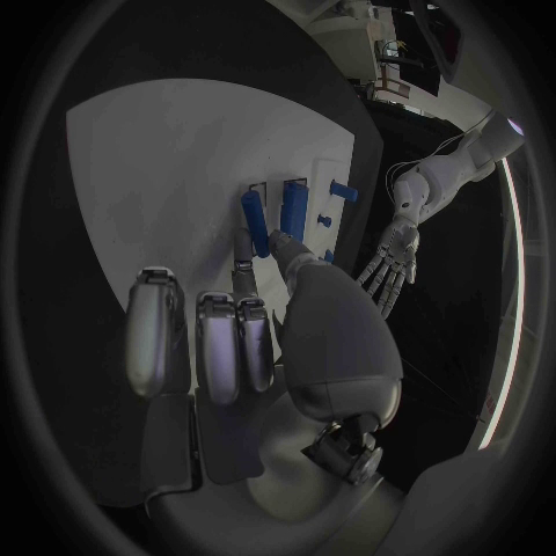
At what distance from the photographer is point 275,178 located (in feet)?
0.485

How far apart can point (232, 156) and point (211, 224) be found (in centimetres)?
4.7

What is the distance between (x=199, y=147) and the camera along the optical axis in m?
0.087

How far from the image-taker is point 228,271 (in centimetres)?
15.0

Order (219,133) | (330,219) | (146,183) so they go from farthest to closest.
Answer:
1. (330,219)
2. (219,133)
3. (146,183)

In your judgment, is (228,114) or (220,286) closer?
(228,114)

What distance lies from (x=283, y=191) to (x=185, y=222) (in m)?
0.089

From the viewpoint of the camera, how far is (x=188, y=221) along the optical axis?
102 mm

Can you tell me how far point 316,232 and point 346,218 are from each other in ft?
0.581

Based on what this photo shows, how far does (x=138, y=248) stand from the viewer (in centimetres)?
8.0

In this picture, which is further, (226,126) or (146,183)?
(226,126)

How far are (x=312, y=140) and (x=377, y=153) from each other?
0.457 metres

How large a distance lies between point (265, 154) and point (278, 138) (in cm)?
2.1

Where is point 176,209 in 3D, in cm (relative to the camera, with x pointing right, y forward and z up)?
(-6.8, 9.2, 3.8)

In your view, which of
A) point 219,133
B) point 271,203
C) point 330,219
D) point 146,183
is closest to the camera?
point 146,183

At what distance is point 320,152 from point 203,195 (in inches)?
6.54

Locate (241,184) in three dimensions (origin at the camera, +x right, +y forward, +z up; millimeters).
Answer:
(-28, 124, 64)

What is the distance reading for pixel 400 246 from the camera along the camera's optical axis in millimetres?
290

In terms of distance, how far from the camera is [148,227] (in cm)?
8.1

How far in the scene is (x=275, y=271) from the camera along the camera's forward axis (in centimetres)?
21.0

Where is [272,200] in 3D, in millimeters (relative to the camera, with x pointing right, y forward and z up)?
(-1, 140, 58)

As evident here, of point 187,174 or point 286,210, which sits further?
point 286,210

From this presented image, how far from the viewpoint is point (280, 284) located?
0.232 meters
